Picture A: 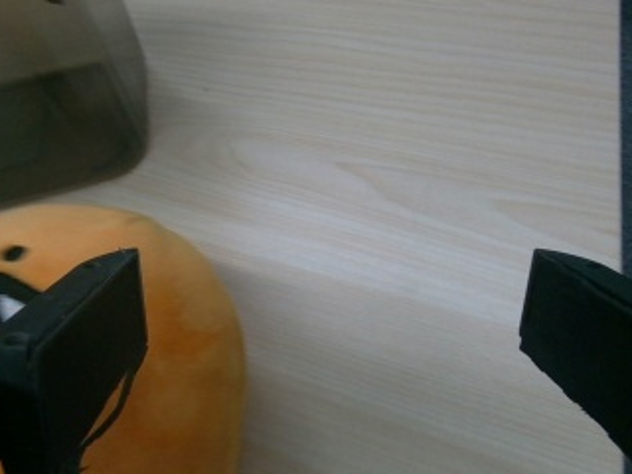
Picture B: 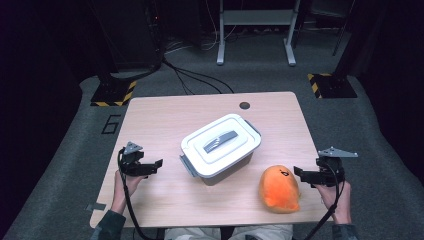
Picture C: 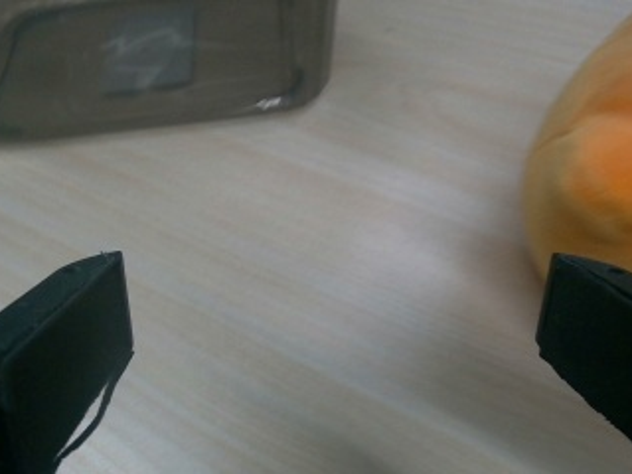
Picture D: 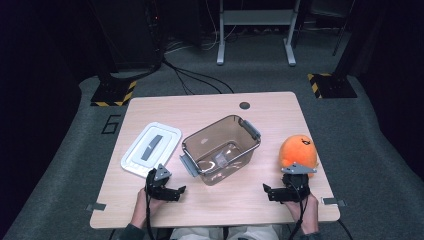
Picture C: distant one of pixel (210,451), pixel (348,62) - pixel (348,62)
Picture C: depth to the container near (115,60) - 24.0 cm
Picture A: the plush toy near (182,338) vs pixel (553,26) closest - the plush toy near (182,338)
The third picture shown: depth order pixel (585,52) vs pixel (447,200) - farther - pixel (585,52)
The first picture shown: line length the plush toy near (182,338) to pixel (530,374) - 14.4 cm
